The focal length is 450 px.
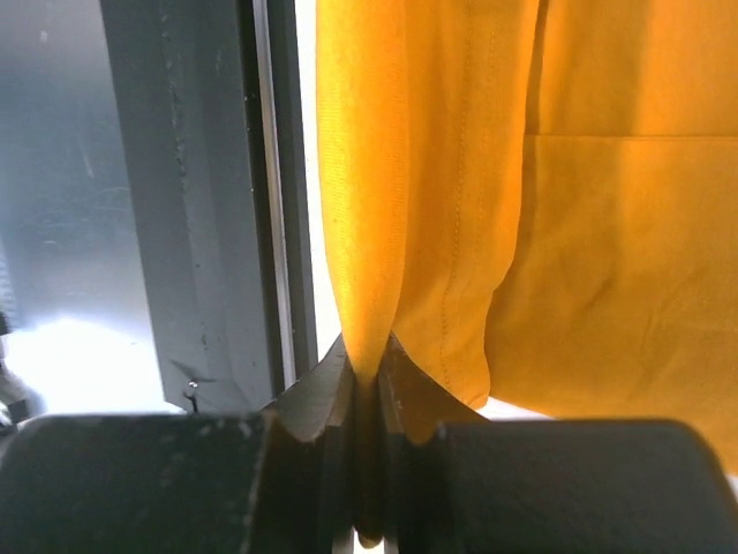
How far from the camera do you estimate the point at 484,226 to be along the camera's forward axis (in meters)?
0.163

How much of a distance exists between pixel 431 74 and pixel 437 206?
4.3 centimetres

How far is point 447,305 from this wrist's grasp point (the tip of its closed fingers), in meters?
0.038

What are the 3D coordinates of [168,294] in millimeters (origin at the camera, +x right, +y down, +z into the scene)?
(-144, 8, 320)

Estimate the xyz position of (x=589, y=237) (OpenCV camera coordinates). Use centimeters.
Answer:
(7.9, -1.7, 16.1)

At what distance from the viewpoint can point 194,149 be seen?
266mm

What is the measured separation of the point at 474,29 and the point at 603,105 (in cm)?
5.0

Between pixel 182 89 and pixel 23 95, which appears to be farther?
pixel 23 95

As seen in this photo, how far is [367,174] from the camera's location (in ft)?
0.336

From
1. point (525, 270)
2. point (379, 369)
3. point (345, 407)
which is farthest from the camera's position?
point (525, 270)

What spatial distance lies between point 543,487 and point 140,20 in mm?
328

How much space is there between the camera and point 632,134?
0.482ft

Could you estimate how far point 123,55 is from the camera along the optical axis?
28.5cm

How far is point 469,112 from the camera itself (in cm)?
15.4

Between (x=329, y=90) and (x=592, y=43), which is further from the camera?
(x=592, y=43)

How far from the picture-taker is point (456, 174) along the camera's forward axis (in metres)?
0.159

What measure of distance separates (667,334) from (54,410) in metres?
0.652

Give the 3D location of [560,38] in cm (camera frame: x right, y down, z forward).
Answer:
(6.3, -8.0, 14.7)

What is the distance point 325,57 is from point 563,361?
138 millimetres

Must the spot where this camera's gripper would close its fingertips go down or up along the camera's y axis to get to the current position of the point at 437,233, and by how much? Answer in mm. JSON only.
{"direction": "up", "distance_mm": 35}

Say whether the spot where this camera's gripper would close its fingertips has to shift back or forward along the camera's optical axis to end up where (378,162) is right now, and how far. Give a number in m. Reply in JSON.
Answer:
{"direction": "back", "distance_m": 0.047}

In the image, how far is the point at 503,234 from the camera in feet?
0.537

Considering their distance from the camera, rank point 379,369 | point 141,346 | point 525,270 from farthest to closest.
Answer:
point 141,346
point 525,270
point 379,369

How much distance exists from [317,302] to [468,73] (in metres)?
0.135

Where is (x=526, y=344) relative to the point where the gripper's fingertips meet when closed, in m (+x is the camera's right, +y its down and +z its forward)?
(0.063, 0.007, 0.027)

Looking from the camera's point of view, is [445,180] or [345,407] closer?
[345,407]

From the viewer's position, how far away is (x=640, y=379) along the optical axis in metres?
0.164
